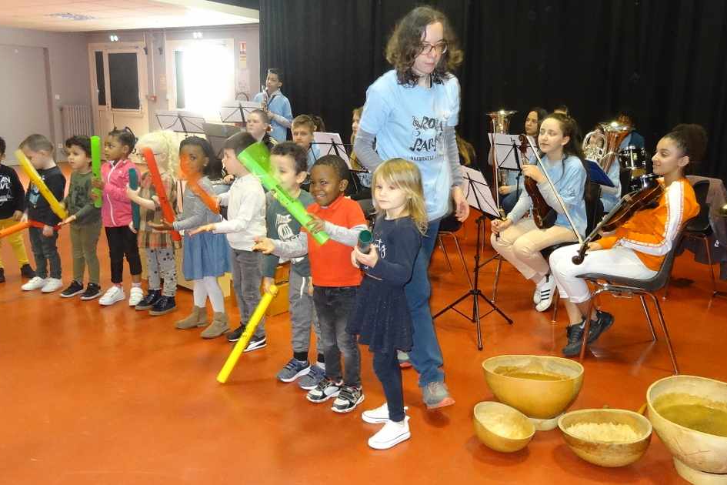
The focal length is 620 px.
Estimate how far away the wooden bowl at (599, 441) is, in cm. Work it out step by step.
Opposite edges: (557, 427), (652, 427)
Physical size ≈ 38.1 cm
Apparent size = 652 - 557 = 95 px
Distance = focal length * physical size / apparent size = 620 * 38.1 / 95 = 248.7 cm
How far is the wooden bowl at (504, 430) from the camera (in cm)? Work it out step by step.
Opposite edges: (473, 427), (535, 427)
Physical size ≈ 26.8 cm
Apparent size = 535 - 473 = 62 px
Distance = focal length * physical size / apparent size = 620 * 26.8 / 62 = 268.0 cm
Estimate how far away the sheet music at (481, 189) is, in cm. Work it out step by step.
Opposite edges: (466, 166), (487, 215)
Physical size ≈ 35.1 cm
Apparent size = sqrt((487 - 466)^2 + (215 - 166)^2) = 53 px
Distance = focal length * physical size / apparent size = 620 * 35.1 / 53 = 410.6 cm
